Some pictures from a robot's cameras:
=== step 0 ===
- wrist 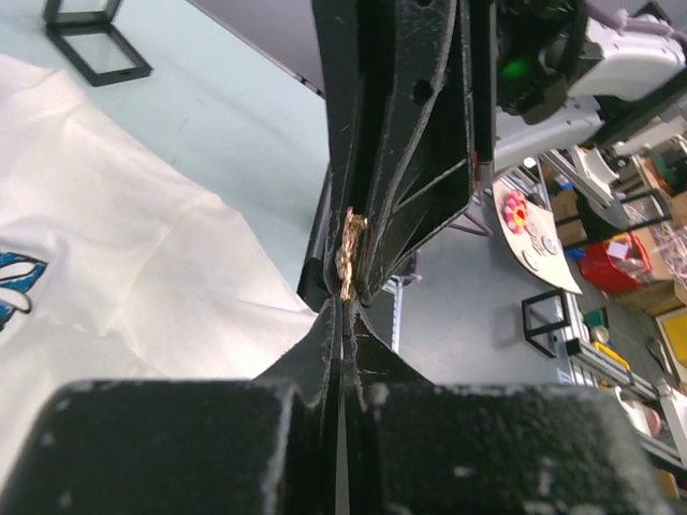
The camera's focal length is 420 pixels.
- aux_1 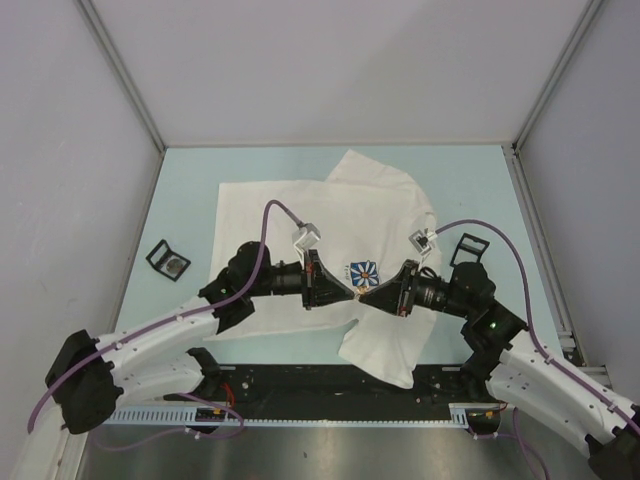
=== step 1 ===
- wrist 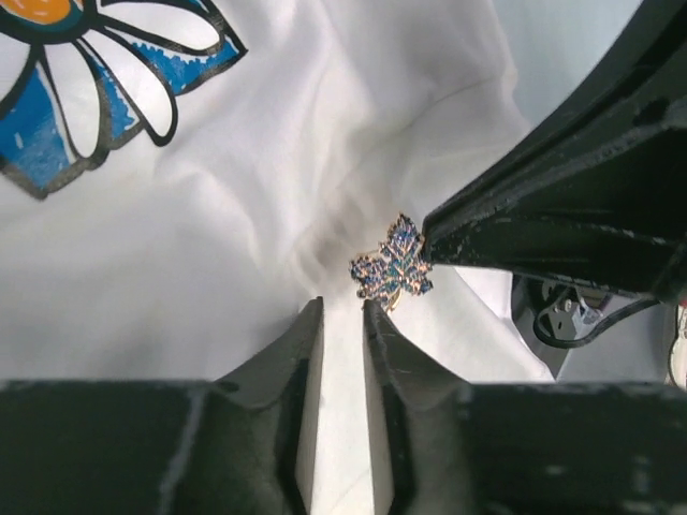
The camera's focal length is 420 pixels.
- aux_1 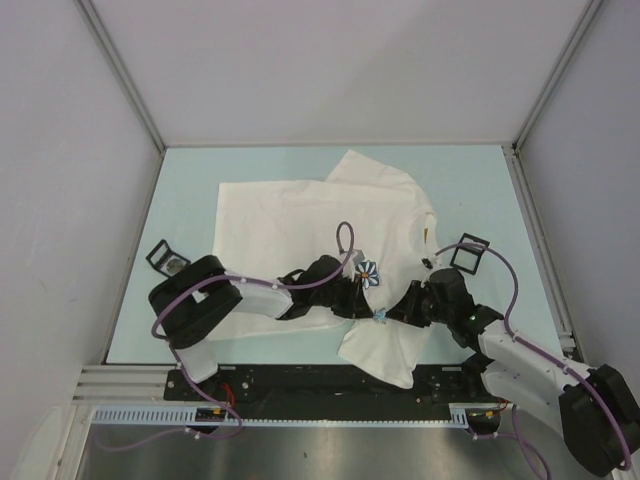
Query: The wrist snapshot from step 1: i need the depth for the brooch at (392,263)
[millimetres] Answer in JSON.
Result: {"result_mm": 166}
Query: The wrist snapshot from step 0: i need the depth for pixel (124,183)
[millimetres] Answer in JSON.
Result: {"result_mm": 365}
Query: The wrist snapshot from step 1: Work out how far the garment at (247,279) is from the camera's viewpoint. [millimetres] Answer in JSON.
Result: {"result_mm": 133}
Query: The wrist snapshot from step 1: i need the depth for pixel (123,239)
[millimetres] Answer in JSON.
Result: {"result_mm": 113}
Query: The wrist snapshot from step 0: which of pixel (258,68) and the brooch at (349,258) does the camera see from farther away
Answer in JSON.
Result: {"result": "pixel (258,68)"}
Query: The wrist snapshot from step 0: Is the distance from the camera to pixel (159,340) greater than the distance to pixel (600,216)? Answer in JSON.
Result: {"result": false}
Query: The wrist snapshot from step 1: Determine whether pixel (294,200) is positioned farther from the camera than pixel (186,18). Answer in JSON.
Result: {"result": true}
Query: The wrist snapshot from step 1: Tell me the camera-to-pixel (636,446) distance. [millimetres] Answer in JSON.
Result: {"result_mm": 32}
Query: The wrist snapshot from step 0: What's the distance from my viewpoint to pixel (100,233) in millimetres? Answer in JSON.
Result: {"result_mm": 334}
